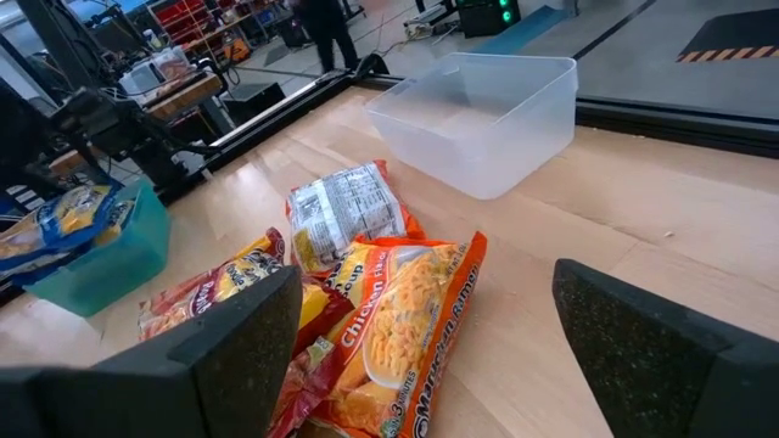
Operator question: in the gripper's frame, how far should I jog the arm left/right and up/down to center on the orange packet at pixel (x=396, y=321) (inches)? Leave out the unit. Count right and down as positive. (-0.2, 2.9)
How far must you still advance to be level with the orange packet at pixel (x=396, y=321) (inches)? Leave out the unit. 3.4
